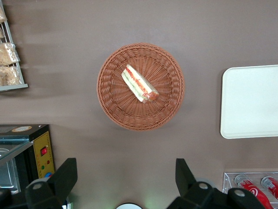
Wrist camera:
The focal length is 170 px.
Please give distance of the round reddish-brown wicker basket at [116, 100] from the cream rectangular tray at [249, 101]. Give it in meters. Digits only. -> 0.488
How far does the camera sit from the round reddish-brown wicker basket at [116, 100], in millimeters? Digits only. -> 619
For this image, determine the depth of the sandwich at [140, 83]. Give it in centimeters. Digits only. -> 51.2
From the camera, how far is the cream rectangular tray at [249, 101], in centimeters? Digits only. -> 61.5
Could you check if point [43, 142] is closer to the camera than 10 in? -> No
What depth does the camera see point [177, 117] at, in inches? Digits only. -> 25.1
